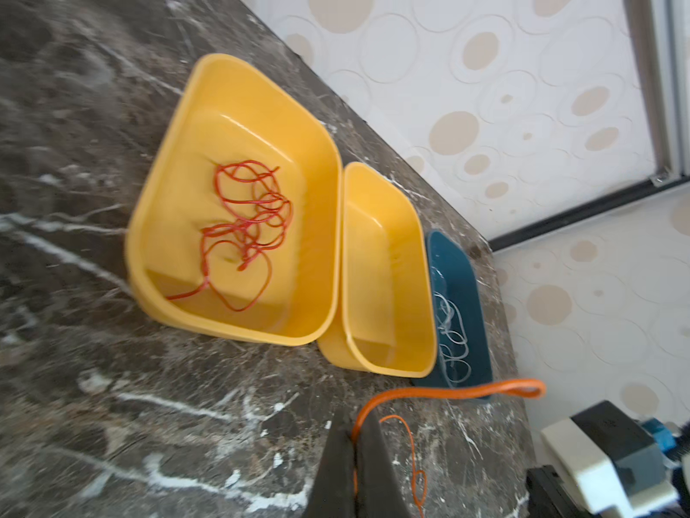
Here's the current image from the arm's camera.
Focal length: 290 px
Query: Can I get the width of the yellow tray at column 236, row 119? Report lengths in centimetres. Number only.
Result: 16.8
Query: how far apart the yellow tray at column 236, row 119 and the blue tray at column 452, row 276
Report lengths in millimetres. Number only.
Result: 435
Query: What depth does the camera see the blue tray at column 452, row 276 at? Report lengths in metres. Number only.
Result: 0.558
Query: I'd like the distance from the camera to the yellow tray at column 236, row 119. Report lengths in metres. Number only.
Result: 0.323
